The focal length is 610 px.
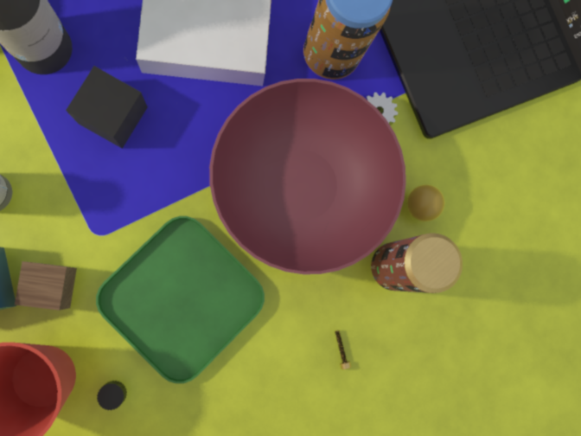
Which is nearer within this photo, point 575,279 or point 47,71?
point 47,71

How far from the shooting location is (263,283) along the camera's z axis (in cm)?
64.8

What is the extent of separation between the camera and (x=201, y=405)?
62.8 centimetres

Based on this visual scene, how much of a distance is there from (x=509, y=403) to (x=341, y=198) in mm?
290

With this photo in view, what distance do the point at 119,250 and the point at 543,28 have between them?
0.537m

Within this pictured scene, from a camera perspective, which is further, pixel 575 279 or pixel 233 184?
pixel 575 279

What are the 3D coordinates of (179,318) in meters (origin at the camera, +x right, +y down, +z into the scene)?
(-0.116, 0.105, 0.632)

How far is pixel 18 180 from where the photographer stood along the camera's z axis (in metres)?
0.632

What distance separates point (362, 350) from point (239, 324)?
0.443 ft

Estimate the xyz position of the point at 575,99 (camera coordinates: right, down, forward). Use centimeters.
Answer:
(33.4, -13.8, 70.9)

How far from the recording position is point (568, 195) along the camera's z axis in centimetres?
69.5

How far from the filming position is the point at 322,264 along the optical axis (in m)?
0.613

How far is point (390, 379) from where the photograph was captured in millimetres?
652

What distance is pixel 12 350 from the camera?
0.564 meters

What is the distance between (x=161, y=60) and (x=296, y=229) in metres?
0.224

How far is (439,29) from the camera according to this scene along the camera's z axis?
26.99 inches
